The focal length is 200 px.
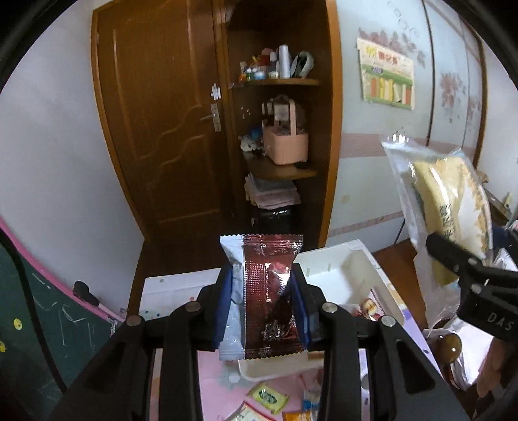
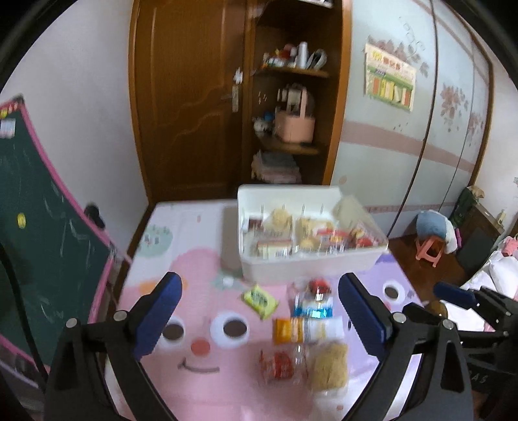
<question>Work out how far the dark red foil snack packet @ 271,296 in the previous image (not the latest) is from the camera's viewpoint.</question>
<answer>I'd say 10.8 cm.</answer>
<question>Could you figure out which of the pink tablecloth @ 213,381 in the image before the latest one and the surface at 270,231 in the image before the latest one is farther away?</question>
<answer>the surface at 270,231 in the image before the latest one</answer>
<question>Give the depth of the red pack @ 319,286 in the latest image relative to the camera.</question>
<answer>It's 34.7 cm away.</answer>
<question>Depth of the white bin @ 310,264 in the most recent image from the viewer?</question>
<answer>Looks like 35.3 cm.</answer>
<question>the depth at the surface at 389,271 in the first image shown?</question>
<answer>Somewhere near 120.1 cm.</answer>
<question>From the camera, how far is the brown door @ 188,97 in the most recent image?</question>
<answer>That's 117.2 cm.</answer>
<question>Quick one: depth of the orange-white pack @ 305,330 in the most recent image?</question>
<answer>I'd say 29.1 cm.</answer>
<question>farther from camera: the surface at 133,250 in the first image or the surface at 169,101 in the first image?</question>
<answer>The surface at 133,250 in the first image sits farther back.</answer>
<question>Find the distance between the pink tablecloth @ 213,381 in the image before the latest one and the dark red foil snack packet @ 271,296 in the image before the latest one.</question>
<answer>The distance is about 34.4 cm.</answer>
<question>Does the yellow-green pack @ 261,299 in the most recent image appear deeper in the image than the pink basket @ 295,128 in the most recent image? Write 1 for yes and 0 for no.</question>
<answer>0</answer>
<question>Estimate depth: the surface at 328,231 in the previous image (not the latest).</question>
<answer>I'd estimate 105.9 cm.</answer>
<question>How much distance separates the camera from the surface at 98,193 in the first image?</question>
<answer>Estimated at 92.3 cm.</answer>
